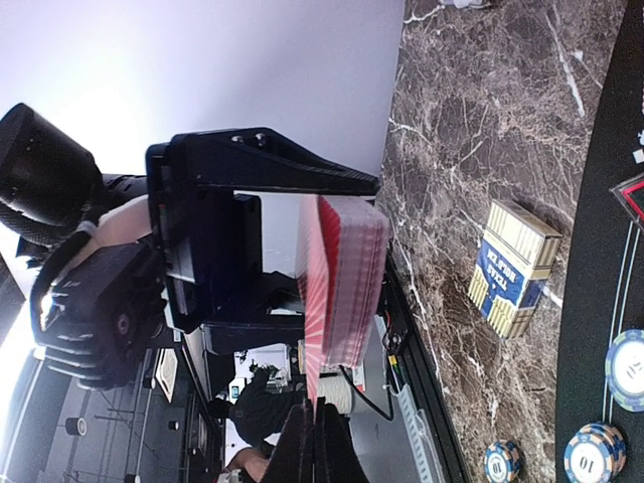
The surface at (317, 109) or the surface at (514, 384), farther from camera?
the surface at (317, 109)

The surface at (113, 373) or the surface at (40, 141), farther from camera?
the surface at (40, 141)

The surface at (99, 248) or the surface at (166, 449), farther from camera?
the surface at (166, 449)

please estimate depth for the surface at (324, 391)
around 78.4 cm

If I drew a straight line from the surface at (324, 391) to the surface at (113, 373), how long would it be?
around 77.2 cm

